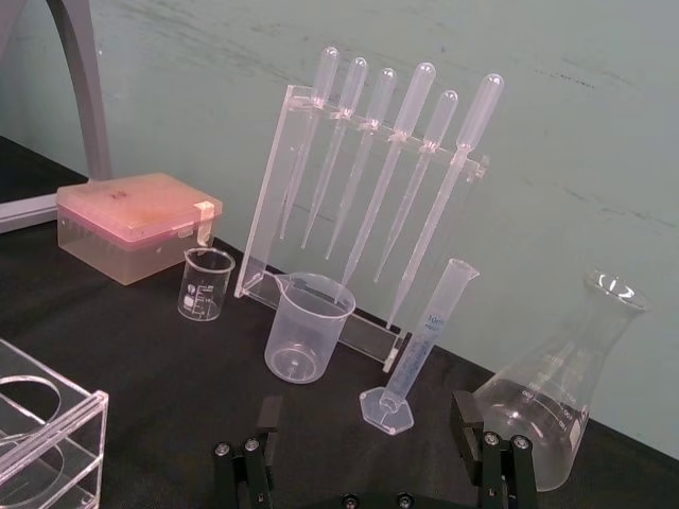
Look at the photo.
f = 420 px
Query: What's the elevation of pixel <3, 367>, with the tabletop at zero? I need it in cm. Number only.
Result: 6.6
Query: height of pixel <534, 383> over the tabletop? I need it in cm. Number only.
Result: 7.0
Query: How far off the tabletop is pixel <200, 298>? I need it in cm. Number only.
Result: 2.3
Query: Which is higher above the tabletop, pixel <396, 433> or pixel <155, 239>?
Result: pixel <155, 239>
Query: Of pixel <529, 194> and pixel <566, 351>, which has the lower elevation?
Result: pixel <566, 351>
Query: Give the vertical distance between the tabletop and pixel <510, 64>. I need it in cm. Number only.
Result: 28.0
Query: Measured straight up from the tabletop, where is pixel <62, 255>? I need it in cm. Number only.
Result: 0.0
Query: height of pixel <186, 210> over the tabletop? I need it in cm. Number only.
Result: 5.5
